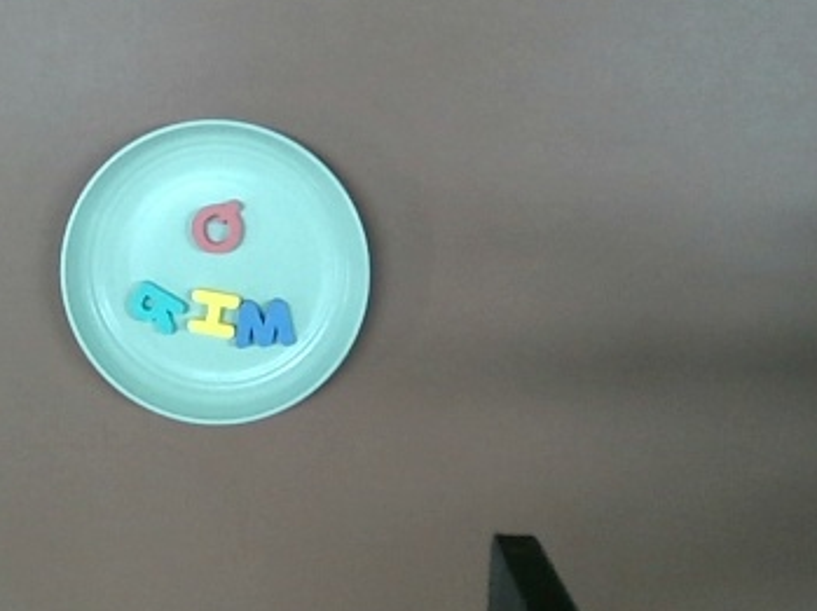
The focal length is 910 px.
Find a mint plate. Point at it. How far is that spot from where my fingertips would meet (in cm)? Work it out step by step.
Where the fingertips would meet: pixel (224, 580), depth ≈ 16.4 cm
Mint plate: pixel (104, 333), depth ≈ 60.4 cm
Ahead = object depth − fingertip depth = 60.4 − 16.4 = 44.0 cm
Right of the fingertips ≈ -10.7 cm
Down from the fingertips ≈ 0.2 cm
Total distance = √(ahead² + right² + down²) = √(44.0² + (-10.7)² + 0.2²) = 45.3 cm
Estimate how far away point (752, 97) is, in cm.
58.9
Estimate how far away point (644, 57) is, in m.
0.586
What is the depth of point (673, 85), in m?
0.589
